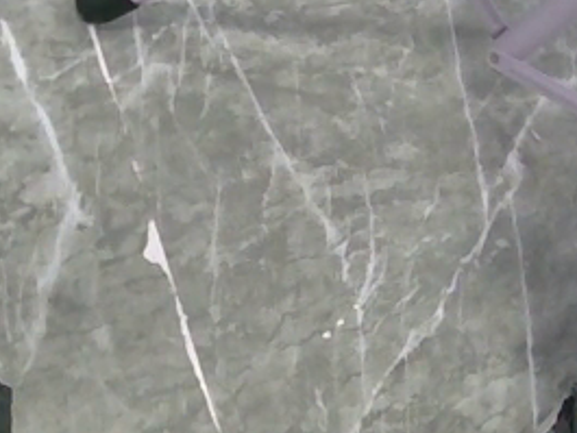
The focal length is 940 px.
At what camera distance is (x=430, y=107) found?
53.8 centimetres

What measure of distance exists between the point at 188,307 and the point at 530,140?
25.4 cm

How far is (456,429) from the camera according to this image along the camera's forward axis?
0.46 meters

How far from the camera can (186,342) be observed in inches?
16.36

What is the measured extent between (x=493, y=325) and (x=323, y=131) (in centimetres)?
13.7

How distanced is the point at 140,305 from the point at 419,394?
0.479 feet

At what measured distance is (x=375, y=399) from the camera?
0.45 metres

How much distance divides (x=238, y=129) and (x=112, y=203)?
8.1 centimetres

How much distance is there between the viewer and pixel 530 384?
494 mm

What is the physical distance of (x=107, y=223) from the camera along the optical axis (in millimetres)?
421

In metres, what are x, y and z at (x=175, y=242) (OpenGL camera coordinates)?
(-0.051, -0.013, -0.432)

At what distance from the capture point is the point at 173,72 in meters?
0.47

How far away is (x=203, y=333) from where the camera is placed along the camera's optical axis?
0.42 meters

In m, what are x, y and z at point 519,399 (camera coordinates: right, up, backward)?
(0.122, -0.097, -0.487)

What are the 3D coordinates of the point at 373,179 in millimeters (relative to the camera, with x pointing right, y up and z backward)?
(45, 19, -499)

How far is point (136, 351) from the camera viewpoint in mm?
403

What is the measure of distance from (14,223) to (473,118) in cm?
27.6

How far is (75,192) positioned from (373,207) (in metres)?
0.16
